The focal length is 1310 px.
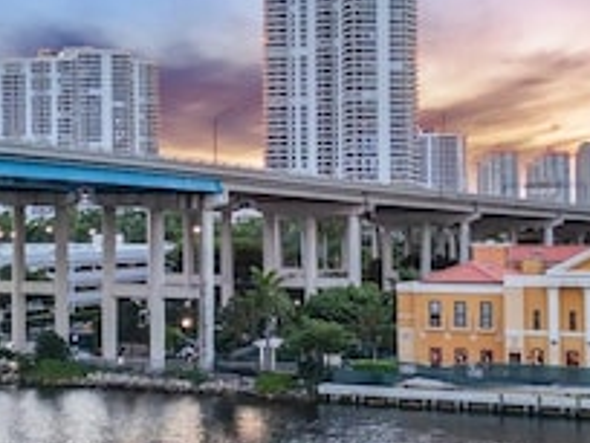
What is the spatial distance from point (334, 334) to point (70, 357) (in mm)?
17548

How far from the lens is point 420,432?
56.9 meters

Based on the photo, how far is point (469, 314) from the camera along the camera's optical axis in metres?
71.8

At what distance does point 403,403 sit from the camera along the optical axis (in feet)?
213

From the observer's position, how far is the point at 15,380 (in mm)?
76830

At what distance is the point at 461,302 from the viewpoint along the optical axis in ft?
237

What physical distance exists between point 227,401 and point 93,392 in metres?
8.68

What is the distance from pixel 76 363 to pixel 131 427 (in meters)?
19.6

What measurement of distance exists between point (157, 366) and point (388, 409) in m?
19.2

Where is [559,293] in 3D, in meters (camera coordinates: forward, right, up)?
(68.38, 13.54, -3.71)

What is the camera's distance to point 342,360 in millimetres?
74986

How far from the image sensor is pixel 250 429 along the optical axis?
58693mm

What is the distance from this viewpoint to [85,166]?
74713 millimetres

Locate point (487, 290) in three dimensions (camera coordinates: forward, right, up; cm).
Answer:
(7120, 1027, -372)

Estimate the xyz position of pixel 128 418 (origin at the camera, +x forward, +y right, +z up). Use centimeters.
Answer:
(6250, -796, -939)

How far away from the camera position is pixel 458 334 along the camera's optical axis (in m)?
72.1
